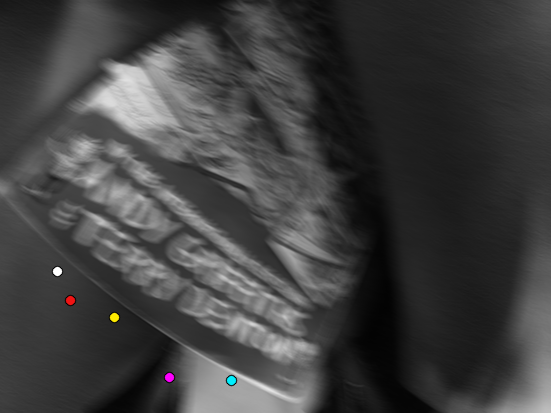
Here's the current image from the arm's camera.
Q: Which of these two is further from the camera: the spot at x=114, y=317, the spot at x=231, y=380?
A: the spot at x=231, y=380
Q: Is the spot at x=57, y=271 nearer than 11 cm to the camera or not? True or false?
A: true
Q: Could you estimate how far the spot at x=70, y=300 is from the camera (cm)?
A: ~7.3 cm
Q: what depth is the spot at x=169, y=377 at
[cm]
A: ~7.1 cm
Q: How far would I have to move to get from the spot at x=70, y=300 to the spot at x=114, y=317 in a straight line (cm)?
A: ~1.6 cm
